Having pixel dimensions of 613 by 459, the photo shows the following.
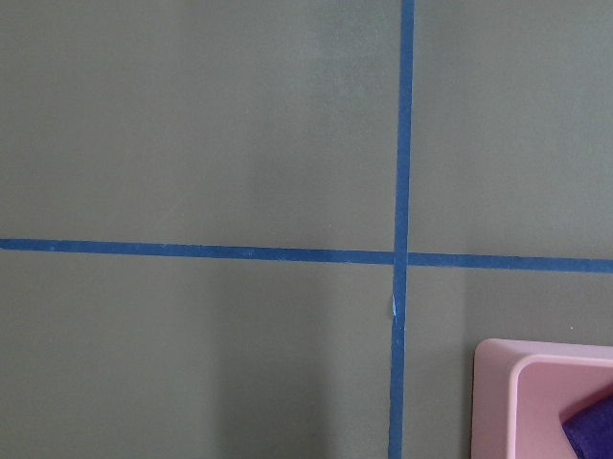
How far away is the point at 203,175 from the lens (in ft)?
1.21

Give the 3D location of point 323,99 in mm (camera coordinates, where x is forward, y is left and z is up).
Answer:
(361, -13, 105)

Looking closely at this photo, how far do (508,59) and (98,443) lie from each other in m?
0.45

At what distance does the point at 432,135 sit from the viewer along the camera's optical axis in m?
0.35

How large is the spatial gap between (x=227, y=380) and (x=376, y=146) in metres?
0.22

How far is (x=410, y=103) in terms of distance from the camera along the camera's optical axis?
35.4 cm

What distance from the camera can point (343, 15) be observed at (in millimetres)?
364

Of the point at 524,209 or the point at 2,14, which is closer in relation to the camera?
the point at 524,209

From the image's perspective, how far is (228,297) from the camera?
0.36 metres

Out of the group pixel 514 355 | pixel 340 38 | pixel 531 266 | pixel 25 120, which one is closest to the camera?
pixel 514 355

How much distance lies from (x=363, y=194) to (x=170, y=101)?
18.1cm

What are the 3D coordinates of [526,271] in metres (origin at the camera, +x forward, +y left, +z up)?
(0.338, -0.167, -0.033)

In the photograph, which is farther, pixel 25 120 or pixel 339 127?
pixel 25 120

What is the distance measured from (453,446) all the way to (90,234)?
13.28 inches

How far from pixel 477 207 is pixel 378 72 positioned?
5.25 inches

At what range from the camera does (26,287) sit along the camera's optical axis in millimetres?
378

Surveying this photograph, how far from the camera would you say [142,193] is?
1.221 ft

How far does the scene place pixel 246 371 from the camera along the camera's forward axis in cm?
35.4

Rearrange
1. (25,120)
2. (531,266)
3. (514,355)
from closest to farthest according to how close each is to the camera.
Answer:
(514,355)
(531,266)
(25,120)

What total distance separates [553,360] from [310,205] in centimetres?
19.8

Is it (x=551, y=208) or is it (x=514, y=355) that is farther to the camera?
(x=551, y=208)

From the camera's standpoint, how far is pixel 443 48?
0.35 metres

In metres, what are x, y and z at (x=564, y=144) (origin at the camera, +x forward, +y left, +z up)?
(0.340, -0.198, 0.064)
